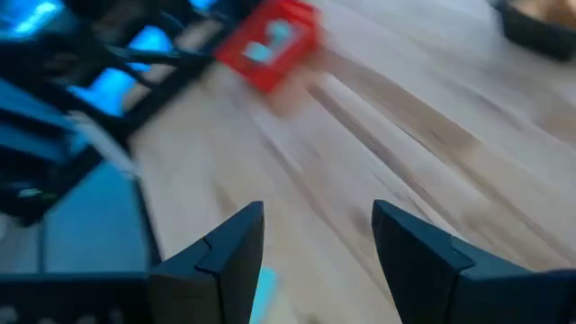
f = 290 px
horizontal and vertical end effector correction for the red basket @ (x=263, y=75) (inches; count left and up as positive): 2.3, 0.9
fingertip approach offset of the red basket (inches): 14.7
